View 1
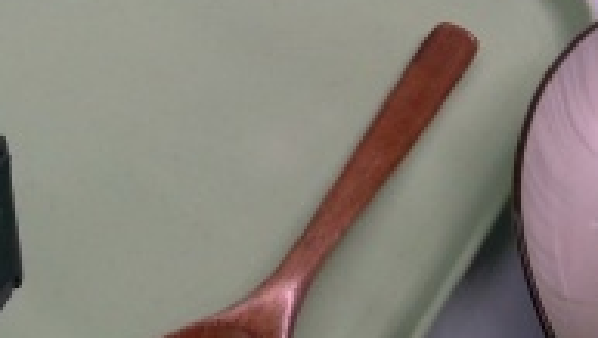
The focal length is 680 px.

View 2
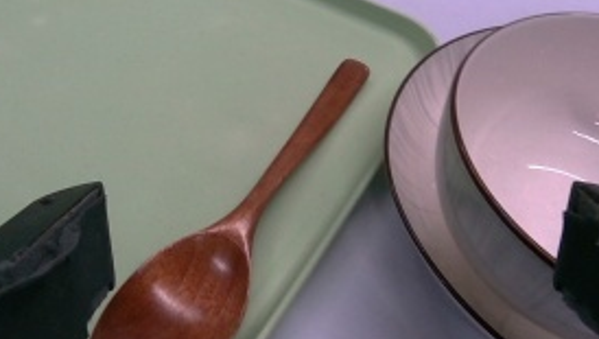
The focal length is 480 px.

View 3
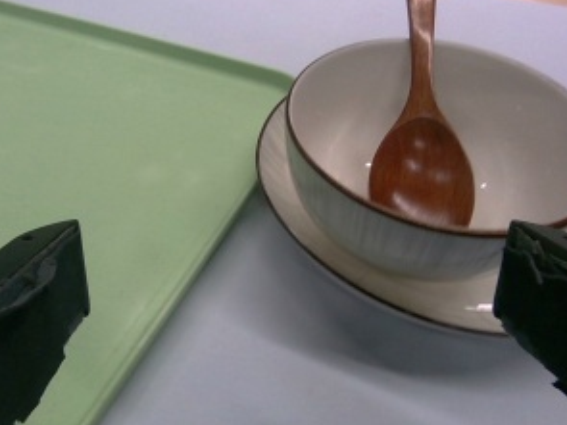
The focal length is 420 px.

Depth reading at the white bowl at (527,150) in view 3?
18.7 cm
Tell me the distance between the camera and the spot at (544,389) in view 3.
17.3 cm
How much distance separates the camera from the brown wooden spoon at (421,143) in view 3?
18.5 cm
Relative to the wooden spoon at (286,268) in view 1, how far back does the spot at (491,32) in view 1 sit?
5.7 cm
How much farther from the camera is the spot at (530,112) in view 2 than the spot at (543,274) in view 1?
2.8 cm
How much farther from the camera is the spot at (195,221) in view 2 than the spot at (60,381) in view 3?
3.4 cm
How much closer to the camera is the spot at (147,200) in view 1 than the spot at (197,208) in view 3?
3.2 cm
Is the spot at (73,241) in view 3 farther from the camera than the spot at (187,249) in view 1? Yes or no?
no
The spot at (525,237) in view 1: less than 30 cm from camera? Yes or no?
yes
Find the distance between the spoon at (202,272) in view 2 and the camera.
16.2 cm
